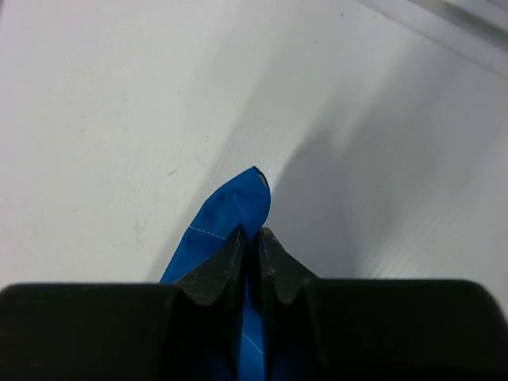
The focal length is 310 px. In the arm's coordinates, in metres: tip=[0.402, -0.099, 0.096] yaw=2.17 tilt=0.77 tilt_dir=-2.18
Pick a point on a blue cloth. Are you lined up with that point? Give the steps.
Blue cloth: pixel (240, 202)
Going straight down, the gripper lands at: (251, 233)
Offset right in the image ≈ -0.004 m
Offset up in the image ≈ 0.016 m
Image right, in the arm's axes = (cos(yaw), sin(yaw)) = (cos(2.17), sin(2.17)) = (-0.564, 0.826)
Image up, in the arm's axes = (-sin(yaw), cos(yaw)) = (-0.826, -0.564)
Move = offset right · image right + offset up · image up = -0.004 · (-0.564, 0.826) + 0.016 · (-0.826, -0.564) = (-0.011, -0.012) m
Target = tip + move = (0.402, -0.099) + (-0.011, -0.012) = (0.391, -0.111) m
Length of the move = √((-0.011)² + (-0.012)²) = 0.016 m
Lined up (within 0.02 m)? 0.016 < 0.02, so yes
